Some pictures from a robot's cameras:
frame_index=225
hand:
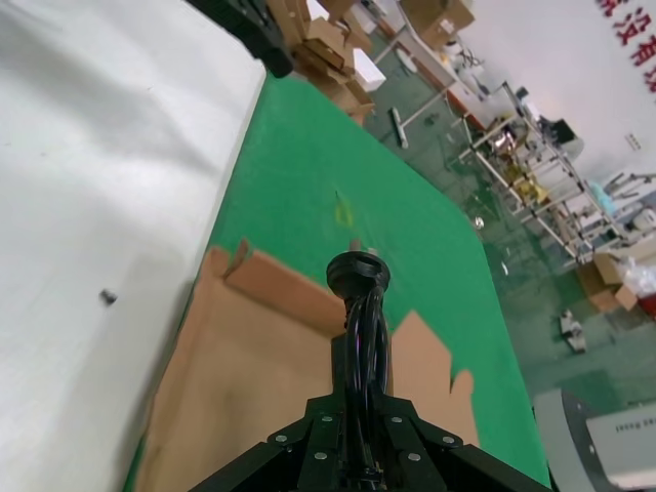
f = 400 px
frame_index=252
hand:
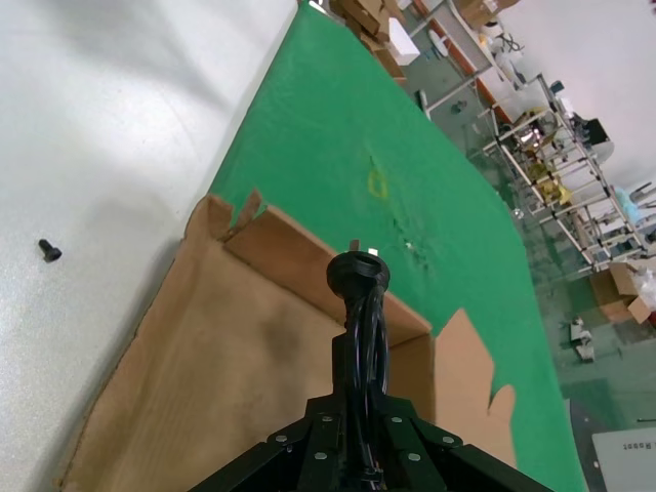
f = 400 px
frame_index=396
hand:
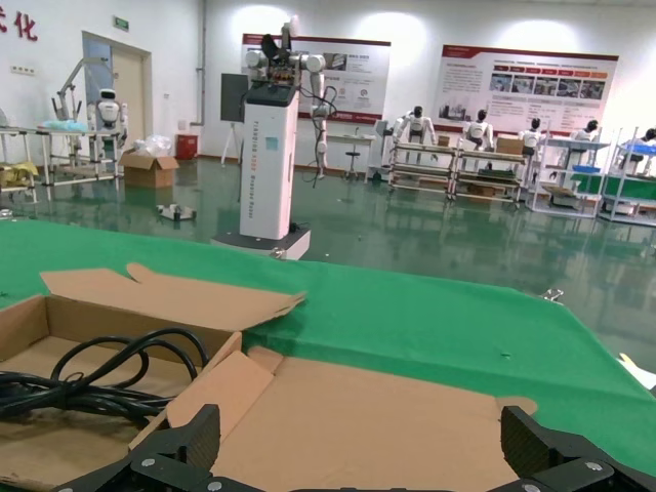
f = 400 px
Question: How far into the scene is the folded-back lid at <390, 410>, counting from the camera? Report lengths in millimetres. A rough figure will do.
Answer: 396 mm

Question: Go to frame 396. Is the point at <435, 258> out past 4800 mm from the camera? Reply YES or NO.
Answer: NO

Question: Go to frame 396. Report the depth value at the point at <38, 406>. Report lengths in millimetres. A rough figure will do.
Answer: 332 mm

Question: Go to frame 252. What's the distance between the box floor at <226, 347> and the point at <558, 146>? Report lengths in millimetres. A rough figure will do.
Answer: 5038 mm

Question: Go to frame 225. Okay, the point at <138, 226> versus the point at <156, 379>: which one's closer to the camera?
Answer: the point at <156, 379>

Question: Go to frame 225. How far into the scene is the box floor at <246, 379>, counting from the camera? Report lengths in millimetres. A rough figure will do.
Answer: 346 mm

